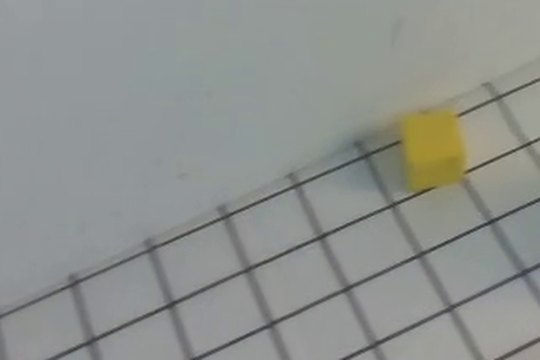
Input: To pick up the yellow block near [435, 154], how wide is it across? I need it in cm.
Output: Around 3.7 cm.
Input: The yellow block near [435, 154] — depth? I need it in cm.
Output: Around 64.5 cm.
